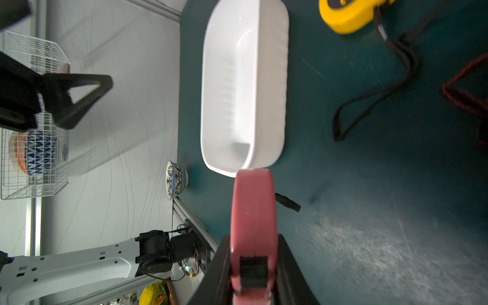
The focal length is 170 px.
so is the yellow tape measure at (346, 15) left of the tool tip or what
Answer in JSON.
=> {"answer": false}
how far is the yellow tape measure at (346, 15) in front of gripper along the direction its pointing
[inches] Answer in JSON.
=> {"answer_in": 4.9}
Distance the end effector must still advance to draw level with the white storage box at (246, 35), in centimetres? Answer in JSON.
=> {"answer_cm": 31.0}
